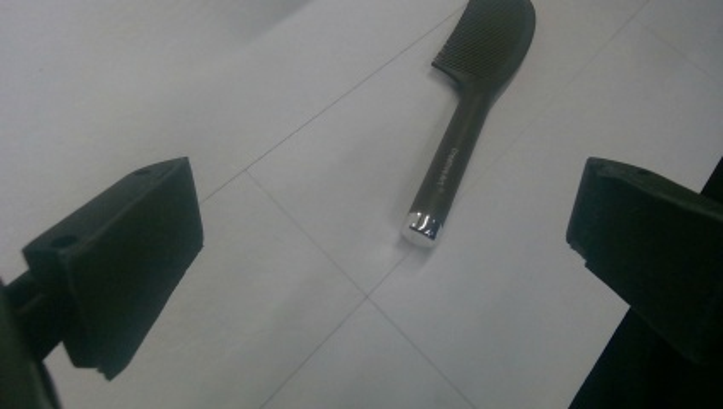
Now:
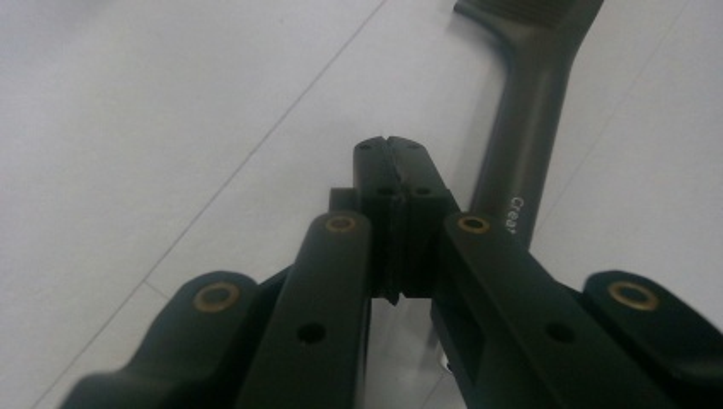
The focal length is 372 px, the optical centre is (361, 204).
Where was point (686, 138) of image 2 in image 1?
[568, 150]
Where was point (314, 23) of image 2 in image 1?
[356, 62]
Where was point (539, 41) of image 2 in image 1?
[476, 83]
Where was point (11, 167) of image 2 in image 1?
[189, 105]
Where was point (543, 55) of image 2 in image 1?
[477, 89]
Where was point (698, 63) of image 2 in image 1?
[575, 113]
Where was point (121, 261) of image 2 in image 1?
[234, 158]
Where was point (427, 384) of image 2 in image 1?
[396, 256]
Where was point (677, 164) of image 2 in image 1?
[562, 163]
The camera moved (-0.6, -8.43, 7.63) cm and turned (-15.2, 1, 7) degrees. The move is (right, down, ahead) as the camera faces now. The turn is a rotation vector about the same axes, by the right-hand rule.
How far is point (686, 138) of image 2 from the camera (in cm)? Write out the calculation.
Match in image 1: (568, 150)
Lens distortion: small
Without the rotation = (568, 150) rotated by (15.2, -1, -7) degrees = (562, 16)
Parallax in x = 562 - 686 = -124 px
Pixels from centre = 562 - 361 = 201 px
Depth = (focal length * move right - pixels from centre * move ahead) / parallax = (372 * (-0.6) - 201 * 7.63) / (-124) = (-223.2 - 1533.63) / (-124) = -1756.83 / (-124) = 14.2 cm
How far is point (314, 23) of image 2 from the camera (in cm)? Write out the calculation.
Match in image 1: (356, 62)
Lens distortion: small
Without the rotation = (356, 62) rotated by (15.2, -1, -7) degrees = (322, -65)
Parallax in y = -65 - 23 = -88 px
Pixels from centre = -65 - 204 = -269 px
Depth = (focal length * move down - pixels from centre * move ahead) / parallax = (372 * (-8.43) - (-269) * 7.63) / (-88) = (-3135.96 - (-2052.47)) / (-88) = -1083.49 / (-88) = 12.3 cm
